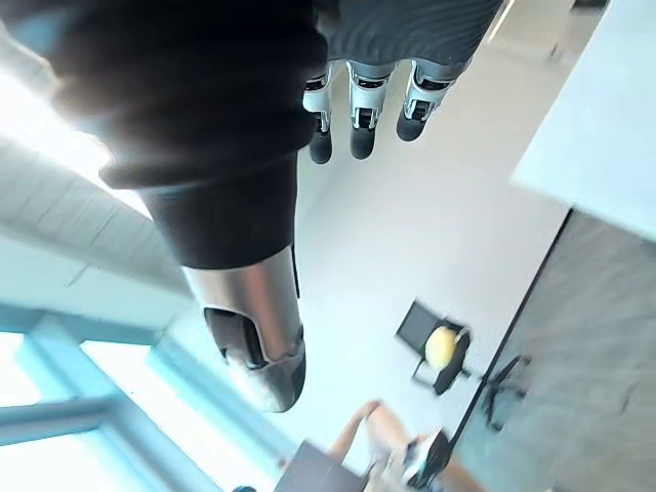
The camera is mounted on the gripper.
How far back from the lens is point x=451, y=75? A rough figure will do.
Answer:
5 inches
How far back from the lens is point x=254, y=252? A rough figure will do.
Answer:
4 inches
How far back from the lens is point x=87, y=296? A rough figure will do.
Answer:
90 inches
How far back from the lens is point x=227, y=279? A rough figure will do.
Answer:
4 inches
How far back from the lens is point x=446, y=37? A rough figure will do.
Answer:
3 inches
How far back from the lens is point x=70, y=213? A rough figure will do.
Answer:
71 inches
